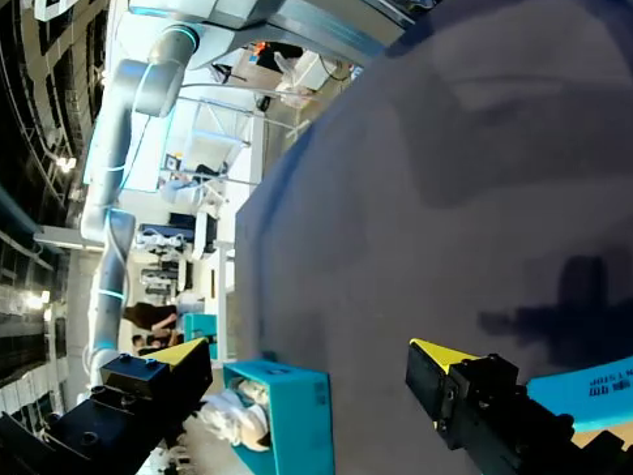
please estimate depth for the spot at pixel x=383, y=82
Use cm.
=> 49.9 centimetres
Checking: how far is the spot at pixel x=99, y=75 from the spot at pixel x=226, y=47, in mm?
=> 4479 millimetres
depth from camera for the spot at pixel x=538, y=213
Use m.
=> 0.248 metres
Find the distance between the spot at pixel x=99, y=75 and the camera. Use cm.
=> 285.8 centimetres
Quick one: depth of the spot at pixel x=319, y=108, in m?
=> 2.269 metres
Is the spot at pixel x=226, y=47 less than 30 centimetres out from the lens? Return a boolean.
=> false
